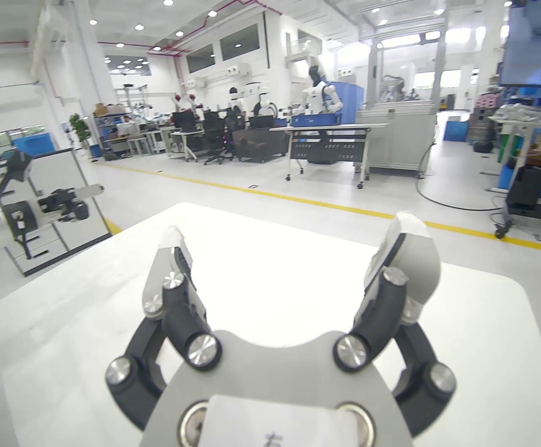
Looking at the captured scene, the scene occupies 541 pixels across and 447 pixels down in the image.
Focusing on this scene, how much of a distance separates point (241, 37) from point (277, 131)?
12.438ft

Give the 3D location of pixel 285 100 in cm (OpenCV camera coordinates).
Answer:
(36.9, -330.5, 593.0)

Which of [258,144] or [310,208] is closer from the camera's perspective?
[310,208]

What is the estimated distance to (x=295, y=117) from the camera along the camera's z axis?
2.676 metres

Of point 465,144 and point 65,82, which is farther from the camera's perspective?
point 65,82

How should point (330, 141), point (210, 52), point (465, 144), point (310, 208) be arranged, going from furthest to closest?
point (210, 52), point (465, 144), point (330, 141), point (310, 208)

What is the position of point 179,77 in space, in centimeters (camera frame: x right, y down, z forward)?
(-311.3, -448.6, 650.5)

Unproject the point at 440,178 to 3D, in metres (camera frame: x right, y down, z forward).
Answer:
(2.053, -0.411, 2.407)

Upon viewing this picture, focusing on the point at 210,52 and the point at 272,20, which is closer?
the point at 272,20

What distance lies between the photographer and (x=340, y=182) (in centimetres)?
268.8

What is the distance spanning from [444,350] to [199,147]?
17.109ft

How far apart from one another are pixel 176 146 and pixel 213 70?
3.026 m

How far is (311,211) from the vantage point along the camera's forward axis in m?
2.080

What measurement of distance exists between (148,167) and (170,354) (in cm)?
520.8

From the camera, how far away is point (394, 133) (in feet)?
8.092

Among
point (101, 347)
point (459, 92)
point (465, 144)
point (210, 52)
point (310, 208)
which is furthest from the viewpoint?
point (210, 52)

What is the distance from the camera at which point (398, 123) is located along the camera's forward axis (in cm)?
239.4

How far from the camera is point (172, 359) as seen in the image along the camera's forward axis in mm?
286

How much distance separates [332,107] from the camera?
9.908 feet

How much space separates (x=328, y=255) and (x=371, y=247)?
101mm

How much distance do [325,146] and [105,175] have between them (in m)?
4.715

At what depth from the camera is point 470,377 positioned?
222 millimetres

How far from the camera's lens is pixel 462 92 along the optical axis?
423.7 centimetres
